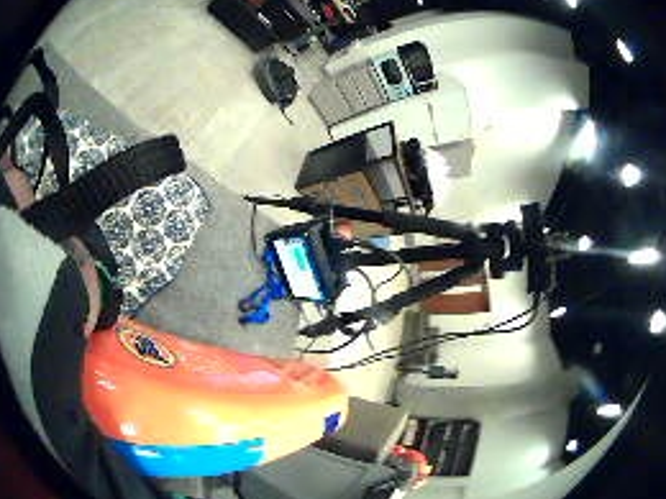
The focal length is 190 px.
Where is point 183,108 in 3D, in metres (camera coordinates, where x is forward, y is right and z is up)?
(0.573, -0.665, 0.622)

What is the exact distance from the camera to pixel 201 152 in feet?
2.184

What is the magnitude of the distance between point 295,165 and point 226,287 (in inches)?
44.59

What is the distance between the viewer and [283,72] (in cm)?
97.5

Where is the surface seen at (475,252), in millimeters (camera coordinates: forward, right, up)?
(311, 264, -7)

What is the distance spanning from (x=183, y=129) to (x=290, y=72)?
930 millimetres

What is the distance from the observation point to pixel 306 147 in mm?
1317

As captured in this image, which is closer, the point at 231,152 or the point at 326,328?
the point at 326,328

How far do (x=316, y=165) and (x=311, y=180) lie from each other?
0.147m

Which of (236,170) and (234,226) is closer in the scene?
(234,226)

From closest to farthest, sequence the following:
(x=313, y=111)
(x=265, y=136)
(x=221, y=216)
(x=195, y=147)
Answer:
(x=221, y=216) < (x=195, y=147) < (x=265, y=136) < (x=313, y=111)

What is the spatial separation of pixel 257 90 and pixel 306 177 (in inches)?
26.79

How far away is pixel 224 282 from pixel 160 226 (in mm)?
121

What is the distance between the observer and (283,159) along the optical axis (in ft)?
3.628

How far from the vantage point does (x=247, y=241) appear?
0.298 meters

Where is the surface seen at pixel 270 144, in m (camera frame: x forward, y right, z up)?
(1.024, -0.373, 0.626)

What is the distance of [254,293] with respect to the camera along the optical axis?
0.297 meters

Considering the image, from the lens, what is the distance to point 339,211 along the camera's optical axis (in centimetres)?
35.6

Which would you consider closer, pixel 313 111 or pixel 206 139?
pixel 206 139

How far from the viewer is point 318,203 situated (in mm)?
361

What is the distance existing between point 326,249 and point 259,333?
18.1 centimetres

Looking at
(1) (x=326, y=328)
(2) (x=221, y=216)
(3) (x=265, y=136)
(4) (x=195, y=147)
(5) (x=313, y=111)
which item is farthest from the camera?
(5) (x=313, y=111)

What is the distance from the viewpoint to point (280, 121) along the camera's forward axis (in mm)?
1113
